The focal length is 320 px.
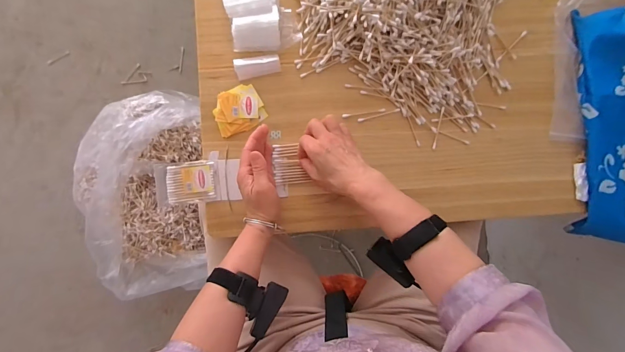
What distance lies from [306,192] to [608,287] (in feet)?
1.916

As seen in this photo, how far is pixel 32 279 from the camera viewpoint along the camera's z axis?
937 millimetres

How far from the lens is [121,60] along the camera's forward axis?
3.149 ft

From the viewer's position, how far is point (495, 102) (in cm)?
49.7

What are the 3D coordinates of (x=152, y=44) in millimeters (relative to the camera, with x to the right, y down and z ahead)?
(-459, -376, 903)

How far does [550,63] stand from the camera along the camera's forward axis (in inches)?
19.05

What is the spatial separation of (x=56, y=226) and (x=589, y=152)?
124.2 centimetres

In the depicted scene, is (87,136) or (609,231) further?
(87,136)

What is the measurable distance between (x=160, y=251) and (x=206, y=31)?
0.572 meters

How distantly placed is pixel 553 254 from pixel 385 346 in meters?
0.552

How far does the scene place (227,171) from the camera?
18.70 inches

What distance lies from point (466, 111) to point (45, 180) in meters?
1.130

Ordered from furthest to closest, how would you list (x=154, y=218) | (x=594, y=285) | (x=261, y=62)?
(x=154, y=218) → (x=594, y=285) → (x=261, y=62)

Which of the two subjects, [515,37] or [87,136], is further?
[87,136]

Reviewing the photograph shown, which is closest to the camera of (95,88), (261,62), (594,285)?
(261,62)

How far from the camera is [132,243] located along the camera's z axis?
82.2 centimetres

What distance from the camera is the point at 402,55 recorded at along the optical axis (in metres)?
0.465

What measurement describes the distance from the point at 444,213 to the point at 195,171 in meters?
0.383

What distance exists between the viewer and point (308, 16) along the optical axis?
0.470 metres

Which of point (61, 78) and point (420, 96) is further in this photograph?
point (61, 78)

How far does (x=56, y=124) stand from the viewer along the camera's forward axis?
92.3cm

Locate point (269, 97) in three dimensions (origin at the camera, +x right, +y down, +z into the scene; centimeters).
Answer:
(-6.4, -11.8, 47.3)

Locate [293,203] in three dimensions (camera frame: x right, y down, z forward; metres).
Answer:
(-0.029, 0.042, 0.484)
